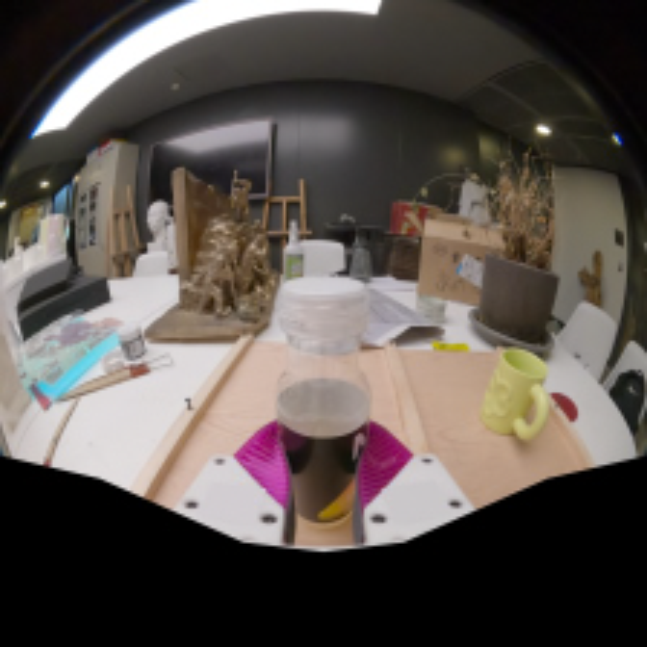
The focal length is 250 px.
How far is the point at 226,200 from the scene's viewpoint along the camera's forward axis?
787 mm

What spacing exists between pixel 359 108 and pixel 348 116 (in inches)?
7.33

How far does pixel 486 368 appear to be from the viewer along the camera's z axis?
40.7cm

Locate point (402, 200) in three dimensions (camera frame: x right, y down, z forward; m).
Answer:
(0.790, -1.233, 2.269)

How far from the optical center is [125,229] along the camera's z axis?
2.01 meters

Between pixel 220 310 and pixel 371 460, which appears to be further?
pixel 220 310

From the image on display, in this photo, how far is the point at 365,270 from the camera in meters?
0.93

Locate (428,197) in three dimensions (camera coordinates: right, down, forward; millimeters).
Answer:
(1104, -1321, 2286)

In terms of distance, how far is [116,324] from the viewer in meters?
0.47

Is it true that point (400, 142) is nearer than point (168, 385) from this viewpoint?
No

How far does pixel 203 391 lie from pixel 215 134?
9.026ft

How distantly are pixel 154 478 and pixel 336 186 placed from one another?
2.55 m

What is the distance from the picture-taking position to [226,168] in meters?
2.03

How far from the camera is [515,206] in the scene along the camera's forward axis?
0.44 metres

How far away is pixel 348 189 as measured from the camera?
2.23 m

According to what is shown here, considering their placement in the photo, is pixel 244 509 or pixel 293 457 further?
pixel 293 457

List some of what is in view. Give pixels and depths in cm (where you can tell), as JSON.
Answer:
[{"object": "clear jar", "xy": [322, 391]}, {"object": "wooden table", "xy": [434, 400], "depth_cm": 33.4}, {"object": "yellow cup", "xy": [515, 391], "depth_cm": 22.9}]

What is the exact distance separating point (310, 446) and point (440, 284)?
83.2cm
